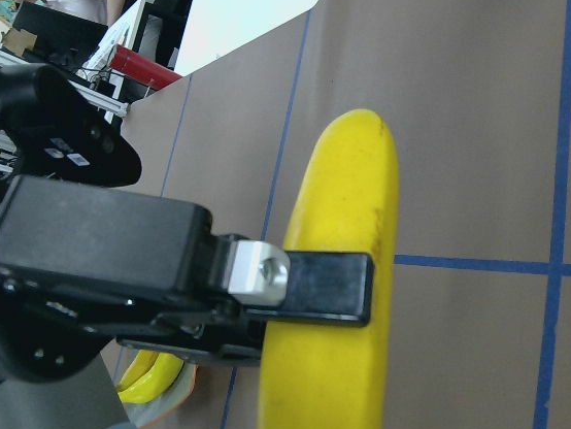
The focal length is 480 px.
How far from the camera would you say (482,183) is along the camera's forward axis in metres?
0.45

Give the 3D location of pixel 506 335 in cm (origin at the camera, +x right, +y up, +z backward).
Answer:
(18.3, -10.0, -39.9)

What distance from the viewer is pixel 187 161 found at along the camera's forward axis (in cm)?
97.1

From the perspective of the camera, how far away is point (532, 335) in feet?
1.26

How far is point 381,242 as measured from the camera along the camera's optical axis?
145mm

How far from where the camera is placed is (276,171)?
71.7cm

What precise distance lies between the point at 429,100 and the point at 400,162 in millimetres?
74

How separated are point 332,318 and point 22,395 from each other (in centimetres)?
23.6

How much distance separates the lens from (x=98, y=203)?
0.14m

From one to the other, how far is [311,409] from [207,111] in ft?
2.91

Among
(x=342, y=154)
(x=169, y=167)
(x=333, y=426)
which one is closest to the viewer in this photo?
(x=333, y=426)

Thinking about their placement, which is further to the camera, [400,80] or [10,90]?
[400,80]

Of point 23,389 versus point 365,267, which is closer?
point 365,267

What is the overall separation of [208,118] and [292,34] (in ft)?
0.83

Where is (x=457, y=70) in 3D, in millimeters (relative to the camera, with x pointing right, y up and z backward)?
(184, 154, -510)

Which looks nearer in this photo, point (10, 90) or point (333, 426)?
point (333, 426)

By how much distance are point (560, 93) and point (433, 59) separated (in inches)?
6.22

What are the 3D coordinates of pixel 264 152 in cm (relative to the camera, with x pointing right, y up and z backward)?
(-3.4, 10.0, -75.8)

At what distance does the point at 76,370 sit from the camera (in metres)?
0.20

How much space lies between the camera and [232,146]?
2.767 ft

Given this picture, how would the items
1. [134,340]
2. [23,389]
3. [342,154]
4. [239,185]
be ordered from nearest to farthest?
1. [342,154]
2. [134,340]
3. [23,389]
4. [239,185]

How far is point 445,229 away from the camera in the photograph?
46.9 cm

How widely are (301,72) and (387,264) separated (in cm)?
63.7
